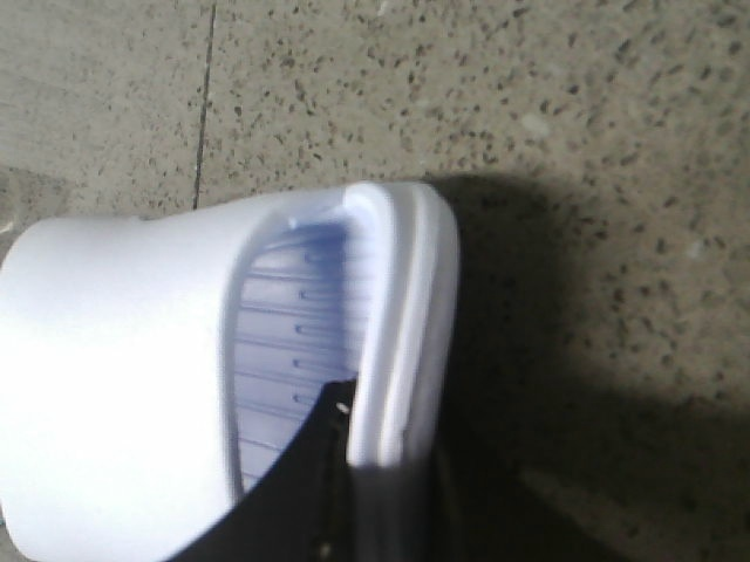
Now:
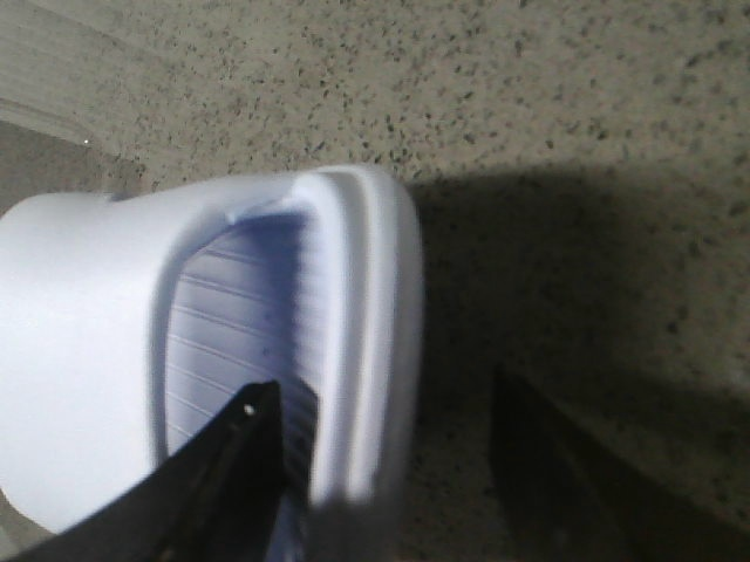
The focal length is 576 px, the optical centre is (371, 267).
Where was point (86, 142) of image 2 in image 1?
out of view
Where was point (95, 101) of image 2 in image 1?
out of view
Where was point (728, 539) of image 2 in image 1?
on the gripper
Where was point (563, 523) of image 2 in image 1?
on the gripper
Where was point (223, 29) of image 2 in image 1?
out of view
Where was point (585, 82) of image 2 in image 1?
hidden
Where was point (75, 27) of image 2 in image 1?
out of view
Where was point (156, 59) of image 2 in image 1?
out of view
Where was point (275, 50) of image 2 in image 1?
out of view
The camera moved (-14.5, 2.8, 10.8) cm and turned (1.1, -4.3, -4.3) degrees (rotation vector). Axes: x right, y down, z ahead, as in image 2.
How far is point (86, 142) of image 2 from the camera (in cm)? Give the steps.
Match in image 1: out of view, so can't triangulate
Estimated depth: about 37.9 cm
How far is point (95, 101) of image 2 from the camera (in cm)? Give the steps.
Match in image 1: out of view, so can't triangulate
Estimated depth: about 38.1 cm
